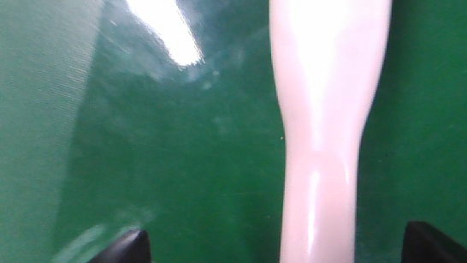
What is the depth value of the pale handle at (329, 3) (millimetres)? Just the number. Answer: 141
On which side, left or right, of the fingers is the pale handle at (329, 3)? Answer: right
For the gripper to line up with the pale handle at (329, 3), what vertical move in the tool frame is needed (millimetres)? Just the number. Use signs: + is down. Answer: -66
